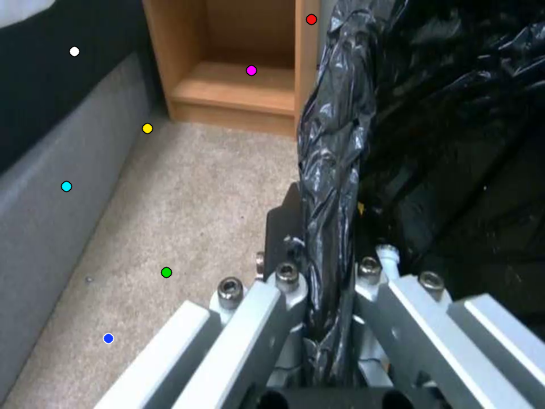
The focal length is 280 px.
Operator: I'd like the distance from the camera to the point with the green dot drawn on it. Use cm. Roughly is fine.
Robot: 50
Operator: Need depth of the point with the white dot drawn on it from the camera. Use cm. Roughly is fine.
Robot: 47
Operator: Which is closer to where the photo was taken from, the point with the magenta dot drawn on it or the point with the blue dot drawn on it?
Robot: point with the blue dot drawn on it
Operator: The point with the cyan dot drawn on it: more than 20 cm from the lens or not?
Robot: yes
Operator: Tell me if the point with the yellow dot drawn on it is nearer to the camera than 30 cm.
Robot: no
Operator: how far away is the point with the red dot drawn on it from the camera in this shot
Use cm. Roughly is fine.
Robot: 71
